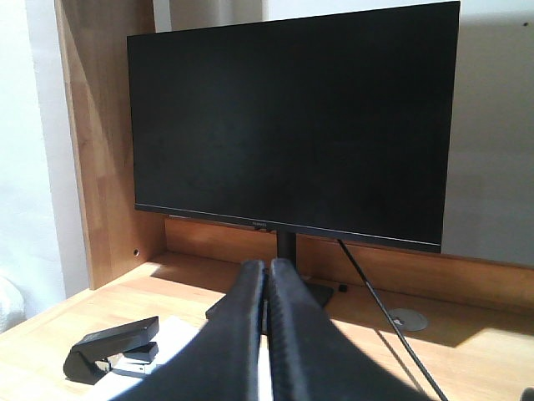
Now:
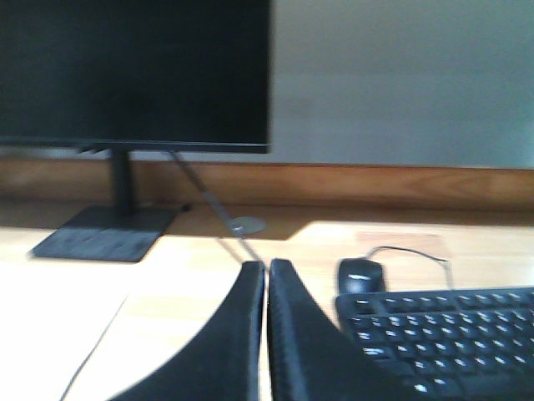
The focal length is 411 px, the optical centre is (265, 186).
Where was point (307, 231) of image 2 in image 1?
[480, 340]
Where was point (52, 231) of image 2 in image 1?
[223, 295]
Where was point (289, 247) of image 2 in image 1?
[458, 357]
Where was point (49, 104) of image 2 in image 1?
[236, 186]
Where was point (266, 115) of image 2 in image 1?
[440, 212]
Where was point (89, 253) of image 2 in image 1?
hidden
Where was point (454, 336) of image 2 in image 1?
out of view
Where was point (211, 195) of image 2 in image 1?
[369, 278]
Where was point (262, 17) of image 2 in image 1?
[444, 117]
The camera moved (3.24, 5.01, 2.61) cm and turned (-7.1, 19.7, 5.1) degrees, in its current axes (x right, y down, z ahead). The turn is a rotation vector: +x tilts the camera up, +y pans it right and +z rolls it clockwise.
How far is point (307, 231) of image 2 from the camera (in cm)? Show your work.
Match in image 1: (480, 340)
Lens distortion: small
Without the rotation = (480, 340) rotated by (7.1, -19.7, -5.1) degrees = (327, 260)
Disparity in y = 260 - 231 = 29 px
Pixels from centre = 260 - 186 = 74 px
Depth = (focal length * move down - pixels from centre * move ahead) / disparity = (411 * 5.01 - 74 * 2.61) / 29 = (2059.11 - 193.14) / 29 = 1865.97 / 29 = 64.3 cm
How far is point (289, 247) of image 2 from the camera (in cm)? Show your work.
Match in image 1: (458, 357)
Lens distortion: small
Without the rotation = (458, 357) rotated by (7.1, -19.7, -5.1) degrees = (310, 277)
Disparity in y = 277 - 247 = 30 px
Pixels from centre = 277 - 186 = 91 px
Depth = (focal length * move down - pixels from centre * move ahead) / disparity = (411 * 5.01 - 91 * 2.61) / 30 = (2059.11 - 237.51) / 30 = 1821.6 / 30 = 60.7 cm
